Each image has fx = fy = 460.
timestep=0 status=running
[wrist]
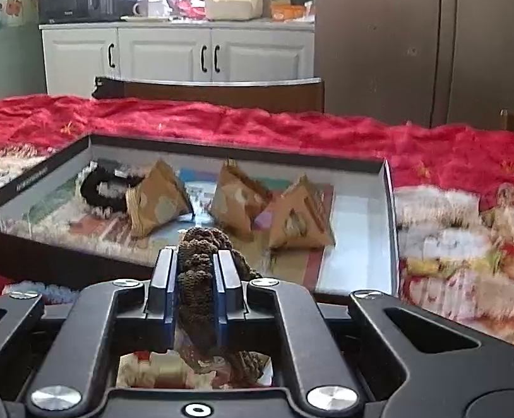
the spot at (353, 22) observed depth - 52.7 inches
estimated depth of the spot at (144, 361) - 9.4 inches
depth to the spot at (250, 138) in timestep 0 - 23.2 inches
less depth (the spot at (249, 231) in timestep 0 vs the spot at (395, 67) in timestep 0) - the spot at (249, 231) in timestep 0
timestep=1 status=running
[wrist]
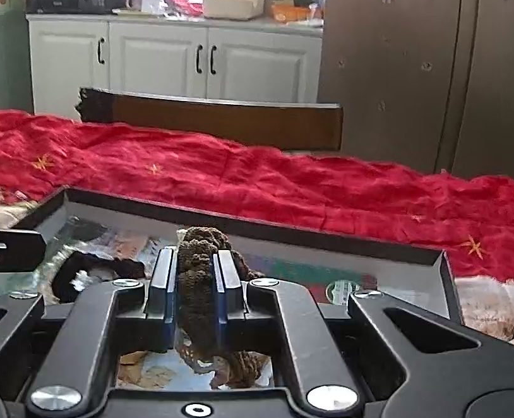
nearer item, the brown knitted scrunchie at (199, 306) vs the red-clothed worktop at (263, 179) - the brown knitted scrunchie
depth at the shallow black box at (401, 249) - 13.6 inches
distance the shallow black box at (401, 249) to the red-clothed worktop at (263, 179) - 8.2 inches
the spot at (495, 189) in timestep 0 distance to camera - 17.9 inches
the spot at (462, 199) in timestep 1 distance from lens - 19.5 inches
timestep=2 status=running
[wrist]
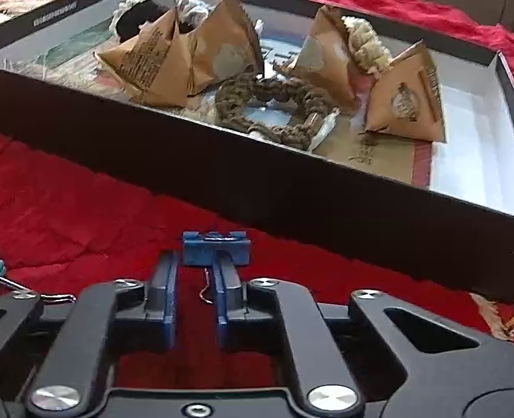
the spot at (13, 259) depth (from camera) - 6.5 inches
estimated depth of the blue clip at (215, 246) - 5.7 inches
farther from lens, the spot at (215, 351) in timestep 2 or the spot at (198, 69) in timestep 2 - the spot at (198, 69) in timestep 2
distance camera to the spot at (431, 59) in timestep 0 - 52.1 inches
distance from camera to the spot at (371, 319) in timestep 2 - 3.4 inches
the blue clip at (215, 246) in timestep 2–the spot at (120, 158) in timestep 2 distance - 3.3 inches
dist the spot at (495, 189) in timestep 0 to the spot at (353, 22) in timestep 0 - 40.9 inches
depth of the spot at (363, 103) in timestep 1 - 52.4 inches
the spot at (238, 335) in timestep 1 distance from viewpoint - 3.7 inches
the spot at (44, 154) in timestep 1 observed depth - 20.3 inches
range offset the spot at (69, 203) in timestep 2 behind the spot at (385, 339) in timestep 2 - 4.6 inches
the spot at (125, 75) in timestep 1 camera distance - 72.6 inches
